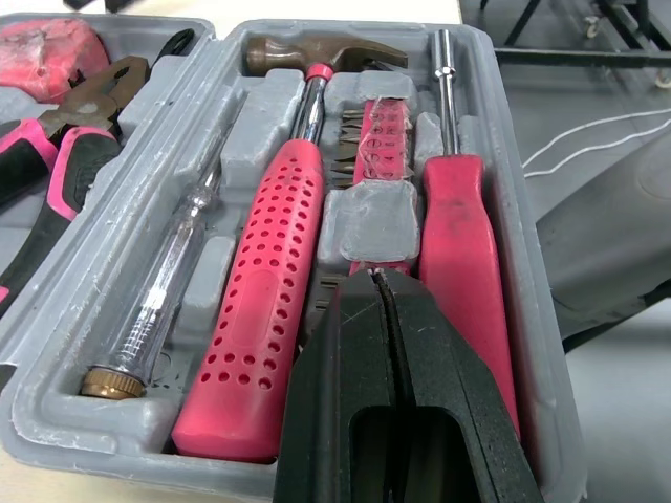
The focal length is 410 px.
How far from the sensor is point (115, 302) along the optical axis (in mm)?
104

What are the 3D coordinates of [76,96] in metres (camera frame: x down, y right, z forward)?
(-0.058, -0.098, 0.155)

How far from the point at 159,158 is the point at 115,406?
0.075 m

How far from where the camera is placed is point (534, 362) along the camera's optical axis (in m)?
0.090

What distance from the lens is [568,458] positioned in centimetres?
7.8

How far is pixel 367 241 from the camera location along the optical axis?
0.371 ft

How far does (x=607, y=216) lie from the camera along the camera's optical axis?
0.290m

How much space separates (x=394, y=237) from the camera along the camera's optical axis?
113 millimetres

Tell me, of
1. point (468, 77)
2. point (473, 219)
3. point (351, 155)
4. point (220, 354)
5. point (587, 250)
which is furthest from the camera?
point (587, 250)

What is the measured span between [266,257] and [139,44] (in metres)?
0.148

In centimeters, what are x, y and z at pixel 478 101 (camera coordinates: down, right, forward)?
(-5.8, 5.6, 16.2)

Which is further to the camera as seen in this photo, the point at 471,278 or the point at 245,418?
the point at 471,278

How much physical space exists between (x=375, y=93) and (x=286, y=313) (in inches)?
3.91

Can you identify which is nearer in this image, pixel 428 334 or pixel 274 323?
pixel 428 334

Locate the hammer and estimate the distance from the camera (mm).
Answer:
(284,262), 107 mm

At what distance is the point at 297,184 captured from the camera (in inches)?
4.86

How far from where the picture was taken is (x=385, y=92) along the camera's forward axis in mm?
159

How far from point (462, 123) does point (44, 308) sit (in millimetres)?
145
